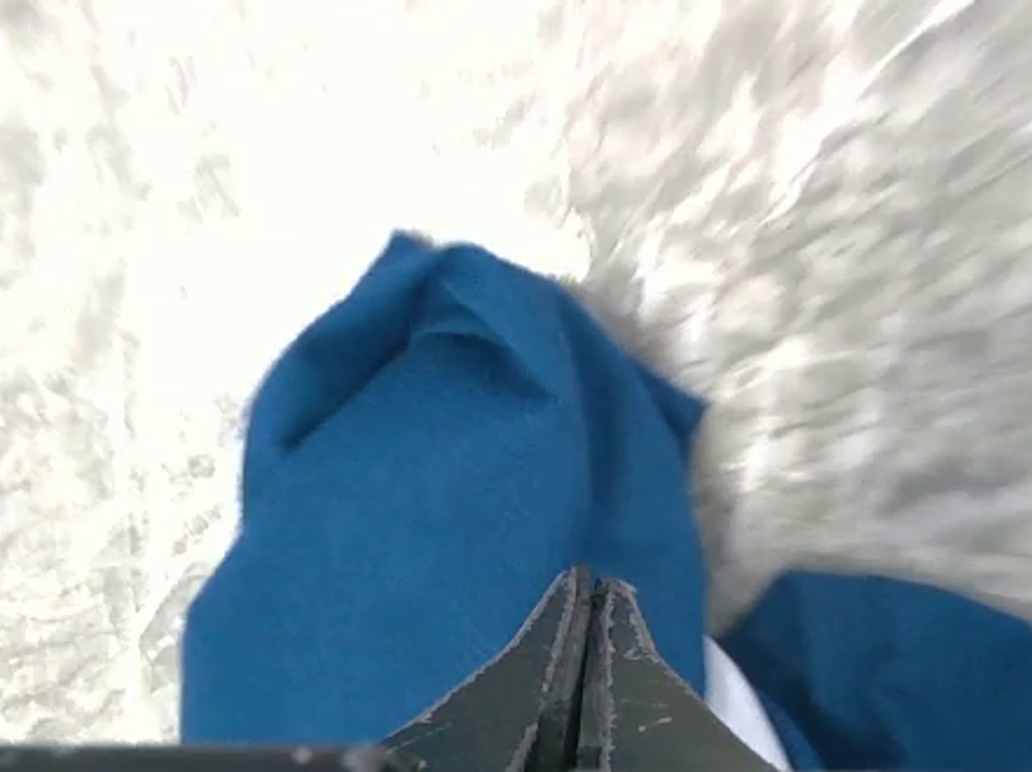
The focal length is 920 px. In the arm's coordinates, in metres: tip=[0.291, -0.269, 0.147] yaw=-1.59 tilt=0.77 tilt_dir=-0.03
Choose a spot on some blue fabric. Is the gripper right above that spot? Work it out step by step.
Blue fabric: at (457, 440)
Where the gripper would land: (608, 519)
Error right in the picture ≈ -0.034 m
Error up in the picture ≈ 0.020 m
Picture right, in the arm's axes = (cos(yaw), sin(yaw)) = (cos(-1.59), sin(-1.59)) = (-0.019, -1.000)
Picture up, in the arm's axes = (-sin(yaw), cos(yaw)) = (1.000, -0.019)
Move = error right × picture right + error up × picture up = -0.034 × (-0.019, -1.000) + 0.020 × (1.000, -0.019) = (0.021, 0.034) m
Goal = tip + move = (0.291, -0.269) + (0.021, 0.034) = (0.312, -0.235) m
Distance to move = √(0.021² + 0.034²) = 0.040 m
Lined up (within 0.02 m)? 0.040 ≥ 0.02, so no
